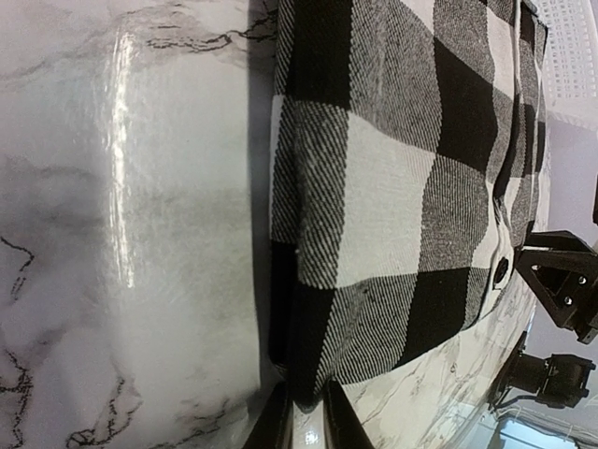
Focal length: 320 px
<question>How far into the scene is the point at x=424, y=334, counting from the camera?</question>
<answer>That's 11.4 centimetres.</answer>
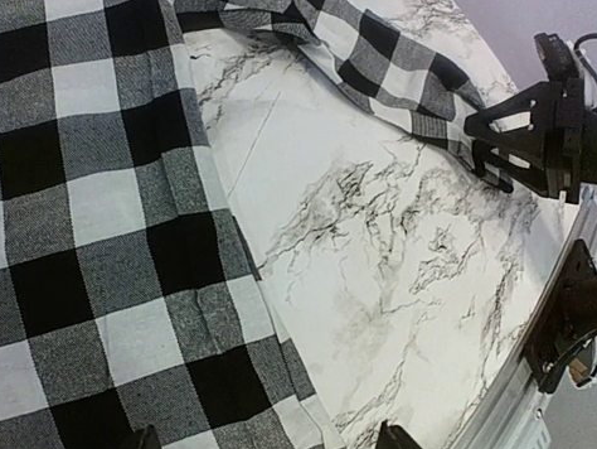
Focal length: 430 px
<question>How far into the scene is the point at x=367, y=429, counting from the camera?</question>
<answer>That's 26.1 centimetres.</answer>
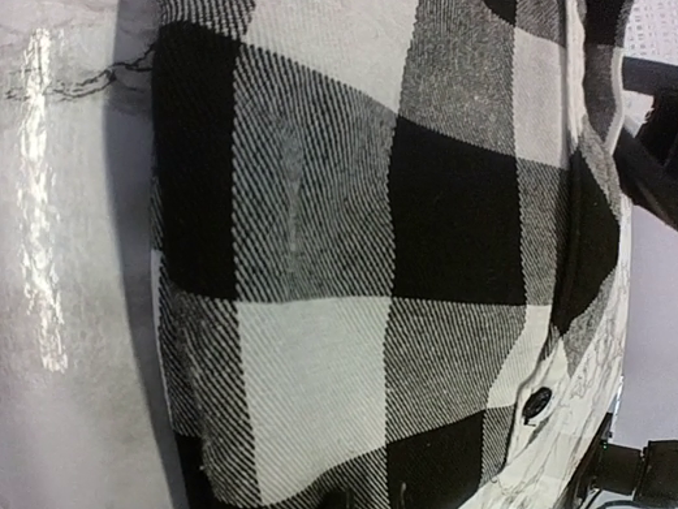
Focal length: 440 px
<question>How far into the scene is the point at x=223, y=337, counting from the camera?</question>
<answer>That's 6.3 centimetres.</answer>
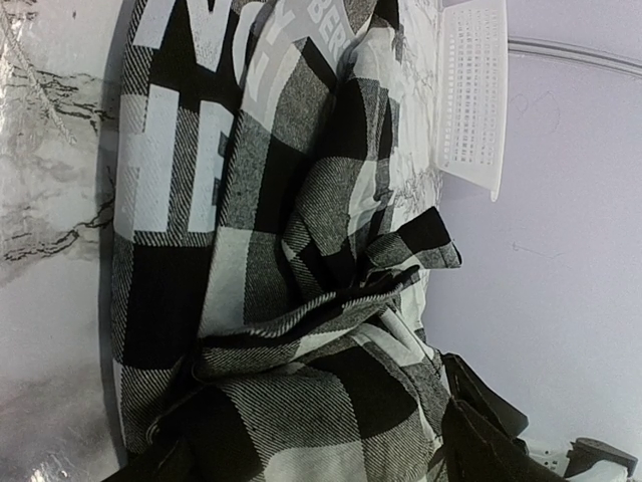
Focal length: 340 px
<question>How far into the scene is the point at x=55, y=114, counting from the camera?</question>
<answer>That's 5.9 centimetres.</answer>
